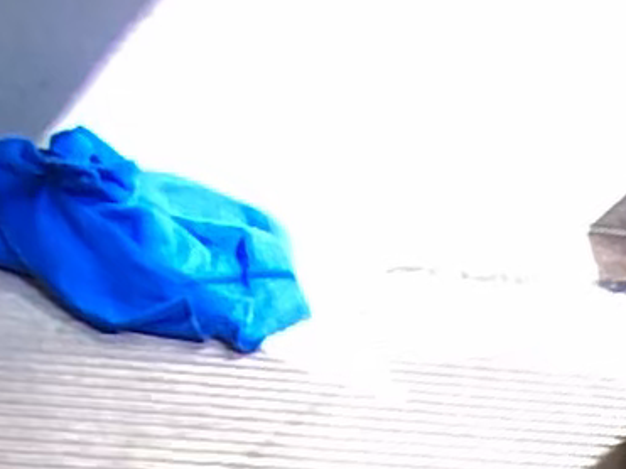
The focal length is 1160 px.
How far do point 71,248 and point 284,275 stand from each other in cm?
13.2

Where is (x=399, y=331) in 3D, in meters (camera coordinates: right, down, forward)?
(0.052, 0.059, 0.701)

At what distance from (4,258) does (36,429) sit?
0.484ft

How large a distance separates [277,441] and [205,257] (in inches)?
6.14

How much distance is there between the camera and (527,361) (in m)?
0.693

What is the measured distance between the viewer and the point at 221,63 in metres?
0.825

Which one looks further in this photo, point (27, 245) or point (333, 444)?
point (27, 245)

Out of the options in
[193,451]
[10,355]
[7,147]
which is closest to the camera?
[193,451]

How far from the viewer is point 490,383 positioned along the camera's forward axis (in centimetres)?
68.2

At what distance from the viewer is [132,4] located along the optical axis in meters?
0.782

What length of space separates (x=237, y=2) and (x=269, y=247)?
17.4cm

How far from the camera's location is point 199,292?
2.397 feet

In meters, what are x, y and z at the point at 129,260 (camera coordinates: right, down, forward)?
(-0.113, 0.016, 0.734)

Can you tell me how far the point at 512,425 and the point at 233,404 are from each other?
160 millimetres

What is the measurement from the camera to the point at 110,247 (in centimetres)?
74.0

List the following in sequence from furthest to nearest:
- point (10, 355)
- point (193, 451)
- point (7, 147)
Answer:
point (7, 147) > point (10, 355) > point (193, 451)

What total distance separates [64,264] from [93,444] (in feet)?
0.443

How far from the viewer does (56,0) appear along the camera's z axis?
2.559 ft

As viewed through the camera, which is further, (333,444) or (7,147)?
(7,147)

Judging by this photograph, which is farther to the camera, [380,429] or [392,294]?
[392,294]

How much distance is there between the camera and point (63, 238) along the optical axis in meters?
0.738

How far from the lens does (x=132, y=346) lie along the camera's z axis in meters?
0.698

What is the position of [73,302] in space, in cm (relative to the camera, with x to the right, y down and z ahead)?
(-14.4, 4.1, 72.0)
